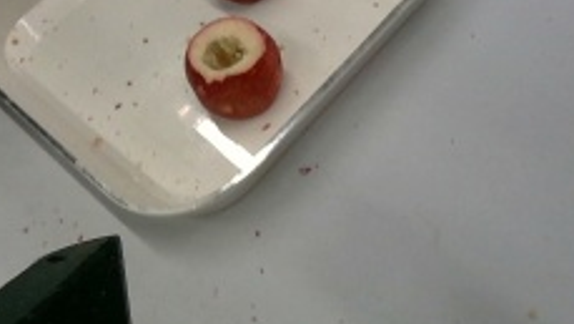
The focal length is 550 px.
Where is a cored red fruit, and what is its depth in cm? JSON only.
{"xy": [234, 61], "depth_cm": 17.6}
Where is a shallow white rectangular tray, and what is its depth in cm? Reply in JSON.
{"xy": [78, 21], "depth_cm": 21.6}
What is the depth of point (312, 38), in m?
0.191
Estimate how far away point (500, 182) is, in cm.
16.1
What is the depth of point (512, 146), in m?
0.165
